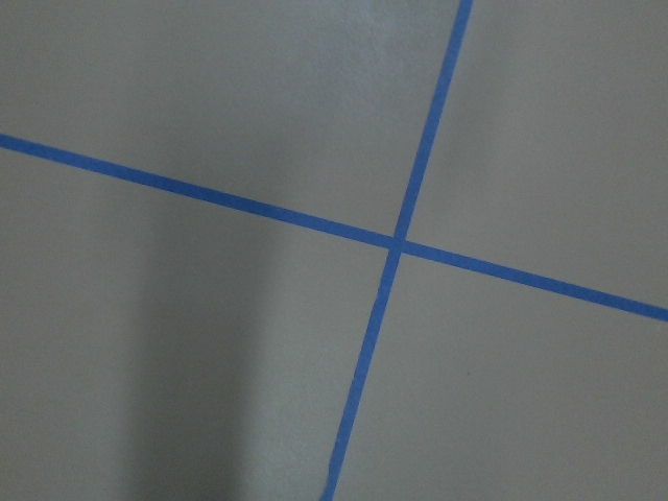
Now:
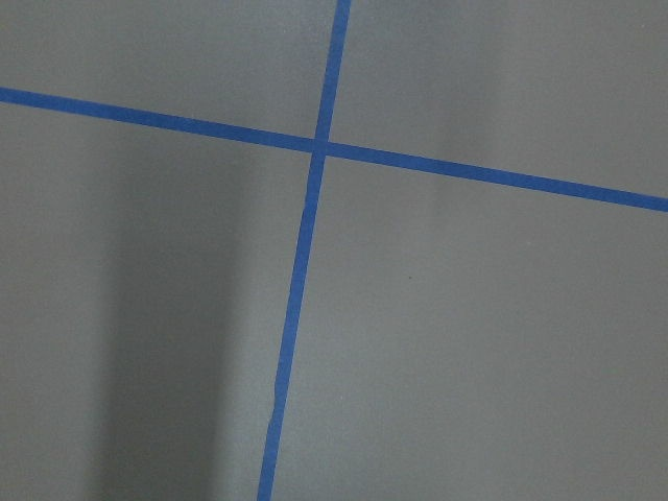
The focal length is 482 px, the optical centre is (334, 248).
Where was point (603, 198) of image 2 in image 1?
[653, 317]
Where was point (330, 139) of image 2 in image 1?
[407, 238]
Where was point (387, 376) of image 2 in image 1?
[437, 463]
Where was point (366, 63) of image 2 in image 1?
[449, 171]
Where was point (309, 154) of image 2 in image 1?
[386, 250]
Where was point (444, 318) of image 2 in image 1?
[495, 414]
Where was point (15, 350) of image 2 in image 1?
[91, 404]
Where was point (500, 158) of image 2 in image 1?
[562, 270]
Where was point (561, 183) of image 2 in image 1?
[616, 298]
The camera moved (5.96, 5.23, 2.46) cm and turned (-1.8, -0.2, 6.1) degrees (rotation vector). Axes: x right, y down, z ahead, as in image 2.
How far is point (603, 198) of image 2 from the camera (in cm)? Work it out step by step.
Same point in image 1: (653, 317)
Lens distortion: small
Without the rotation = (653, 317) rotated by (1.8, 0.2, -6.1) degrees = (659, 267)
Disparity in y = 267 − 198 = 69 px
Pixels from centre = 267 − 248 = 19 px
Depth = (focal length × move down − pixels from centre × move ahead) / disparity = (482 × 5.23 − 19 × 2.46) / 69 = (2520.86 − 46.74) / 69 = 2474.12 / 69 = 35.9 cm
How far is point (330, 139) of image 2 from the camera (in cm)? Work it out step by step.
Same point in image 1: (407, 238)
Lens distortion: small
Without the rotation = (407, 238) rotated by (1.8, 0.2, -6.1) degrees = (407, 215)
Disparity in x = 407 − 330 = 77 px
Pixels from centre = 407 − 334 = 73 px
Depth = (focal length × move right − pixels from centre × move ahead) / disparity = (482 × 5.96 − 73 × 2.46) / 77 = (2872.72 − 179.58) / 77 = 2693.14 / 77 = 35.0 cm
